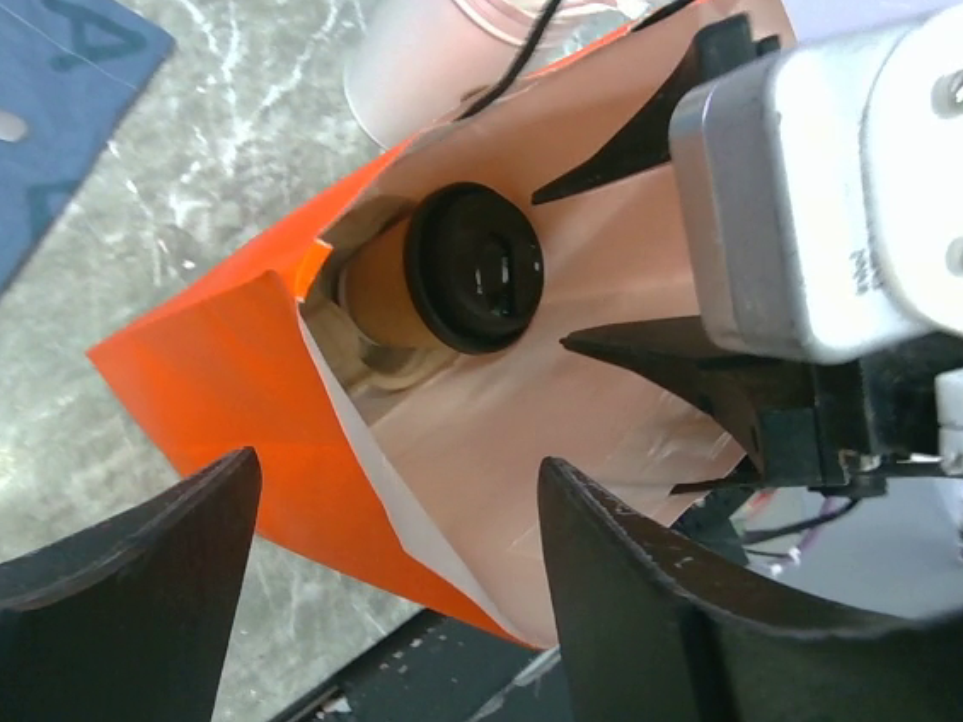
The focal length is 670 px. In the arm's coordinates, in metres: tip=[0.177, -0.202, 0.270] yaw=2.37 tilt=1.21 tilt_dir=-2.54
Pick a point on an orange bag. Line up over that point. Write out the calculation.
Orange bag: at (375, 479)
Where the gripper would land: (198, 531)
Gap right in the image ≈ 0.011 m
Gap up in the image ≈ 0.003 m
Image right, in the arm's axes = (cos(yaw), sin(yaw)) = (cos(2.37), sin(2.37)) = (-0.717, 0.697)
Image up, in the arm's axes = (-sin(yaw), cos(yaw)) = (-0.697, -0.717)
Move = gap right · image right + gap up · image up = 0.011 · (-0.717, 0.697) + 0.003 · (-0.697, -0.717) = (-0.010, 0.006) m
Target = tip + move = (0.177, -0.202) + (-0.010, 0.006) = (0.167, -0.196) m
Distance to move = √((-0.010)² + 0.006²) = 0.012 m
Lined up to begin with (within 0.02 m)? 0.012 < 0.02, so yes
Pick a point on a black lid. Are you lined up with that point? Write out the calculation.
Black lid: at (472, 257)
Where the gripper would land: (198, 531)
Gap right in the image ≈ 0.096 m
Gap up in the image ≈ 0.131 m
Image right, in the arm's axes = (cos(yaw), sin(yaw)) = (cos(2.37), sin(2.37)) = (-0.717, 0.697)
Image up, in the arm's axes = (-sin(yaw), cos(yaw)) = (-0.697, -0.717)
Move = gap right · image right + gap up · image up = 0.096 · (-0.717, 0.697) + 0.131 · (-0.697, -0.717) = (-0.160, -0.027) m
Target = tip + move = (0.177, -0.202) + (-0.160, -0.027) = (0.017, -0.229) m
Distance to move = √((-0.160)² + (-0.027)²) = 0.162 m
Lined up (within 0.02 m)? 0.162 ≥ 0.02, so no
